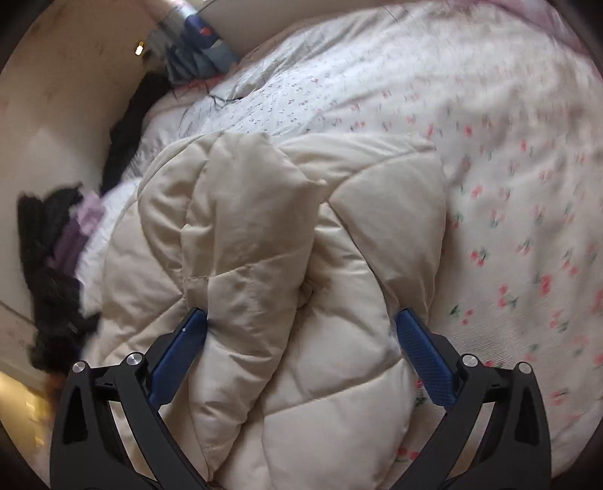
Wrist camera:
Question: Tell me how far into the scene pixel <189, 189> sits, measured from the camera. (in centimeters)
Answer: approximately 12.2cm

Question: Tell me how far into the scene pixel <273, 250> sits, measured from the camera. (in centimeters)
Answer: approximately 10.1cm

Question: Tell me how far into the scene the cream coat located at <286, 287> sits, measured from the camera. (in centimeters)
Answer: approximately 10.2cm

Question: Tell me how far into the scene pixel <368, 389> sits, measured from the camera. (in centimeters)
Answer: approximately 8.8cm

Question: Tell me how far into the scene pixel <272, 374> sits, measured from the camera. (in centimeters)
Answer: approximately 9.9cm

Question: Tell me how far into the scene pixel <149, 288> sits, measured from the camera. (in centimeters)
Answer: approximately 11.0cm

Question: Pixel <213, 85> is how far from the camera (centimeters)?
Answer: approximately 76.3cm

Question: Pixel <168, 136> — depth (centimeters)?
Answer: approximately 73.9cm

